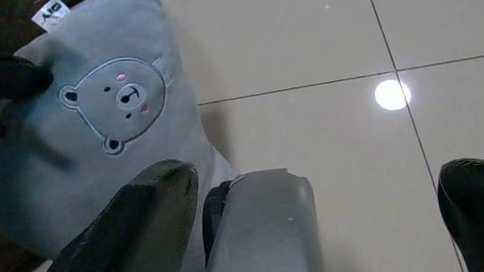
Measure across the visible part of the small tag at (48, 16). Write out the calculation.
Actual size: about 2.7 cm
Opposite edges: (40, 25), (63, 3)
Size in the image = sqrt((63 - 40)^2 + (25 - 3)^2) = 32 px
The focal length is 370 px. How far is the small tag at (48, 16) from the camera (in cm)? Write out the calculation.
Depth = focal length * actual size / size in the image = 370 * 2.7 / 32 = 31.2 cm
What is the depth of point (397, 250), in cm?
55.7
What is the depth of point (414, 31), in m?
0.726
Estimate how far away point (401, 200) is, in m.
0.588
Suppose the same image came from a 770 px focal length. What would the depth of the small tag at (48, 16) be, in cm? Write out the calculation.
Depth = focal length * actual size / size in the image = 770 * 2.7 / 32 = 65.0 cm
